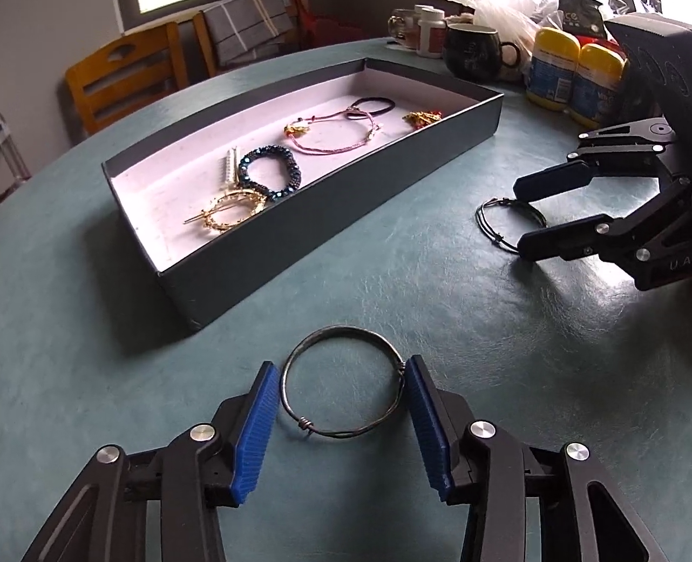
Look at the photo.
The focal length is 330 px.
(1) How far back from the lens is the spot at pixel (269, 547), in mm? Leave out the unit.
Solution: 86
(2) Looking at this photo, is the spot at pixel (429, 518) or the spot at pixel (554, 261) farther from where the picture was taken?
Solution: spot at pixel (554, 261)
(3) depth of the spot at pixel (134, 190)
Use mm. Leave out the unit.
Solution: 224
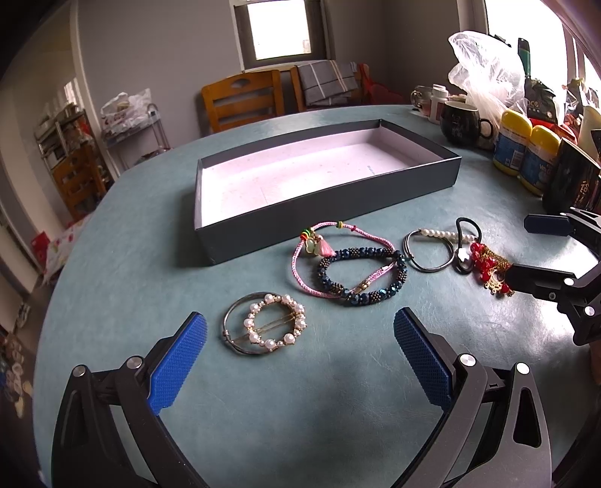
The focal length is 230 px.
(4) How far back from the lens is the spot at pixel (278, 409), in mm? Leave out the unit.
Solution: 107
(5) Looking at this photo, is the spot at pixel (197, 259) or the spot at pixel (352, 72) farther from where the picture was taken?
Solution: spot at pixel (352, 72)
(6) depth of the spot at pixel (455, 377)
Use mm. Leave out the unit.
Solution: 57
